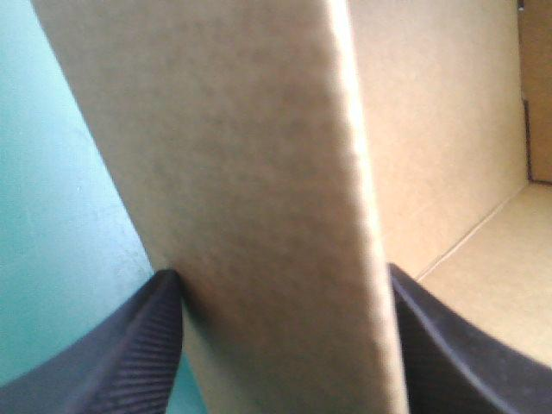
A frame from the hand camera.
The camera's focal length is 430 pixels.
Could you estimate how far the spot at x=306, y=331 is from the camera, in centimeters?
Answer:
About 8.4 centimeters
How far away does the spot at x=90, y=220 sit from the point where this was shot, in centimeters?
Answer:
About 35.0 centimeters
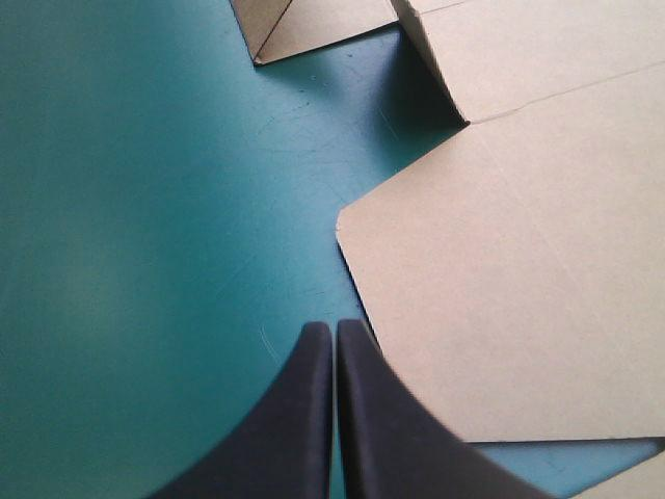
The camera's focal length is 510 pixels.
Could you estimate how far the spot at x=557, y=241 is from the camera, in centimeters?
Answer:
About 26.8 centimeters
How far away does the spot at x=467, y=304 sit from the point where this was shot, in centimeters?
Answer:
About 25.2 centimeters
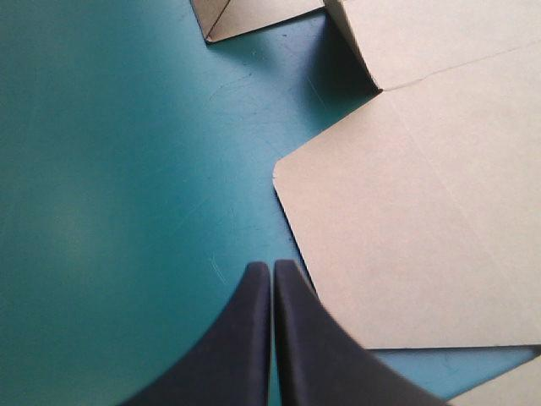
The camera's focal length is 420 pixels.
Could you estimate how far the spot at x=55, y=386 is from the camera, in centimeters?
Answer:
About 21.7 centimeters
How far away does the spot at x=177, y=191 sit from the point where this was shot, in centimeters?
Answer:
About 27.0 centimeters
